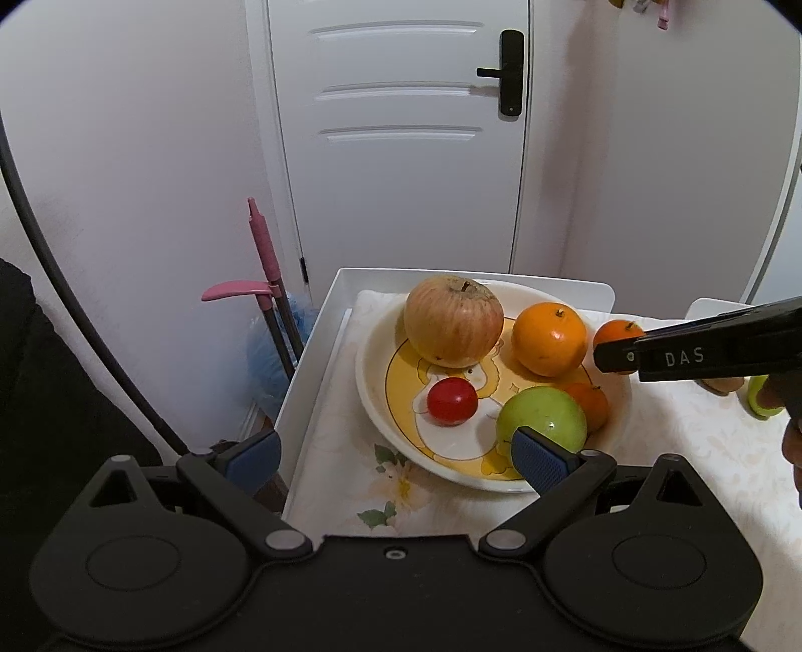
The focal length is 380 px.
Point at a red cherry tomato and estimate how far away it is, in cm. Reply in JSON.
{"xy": [452, 401], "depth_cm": 23.6}
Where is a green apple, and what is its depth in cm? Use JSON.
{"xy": [544, 408], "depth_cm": 19.8}
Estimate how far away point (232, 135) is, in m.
0.854
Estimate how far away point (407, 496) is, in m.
0.216
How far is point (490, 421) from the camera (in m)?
0.252
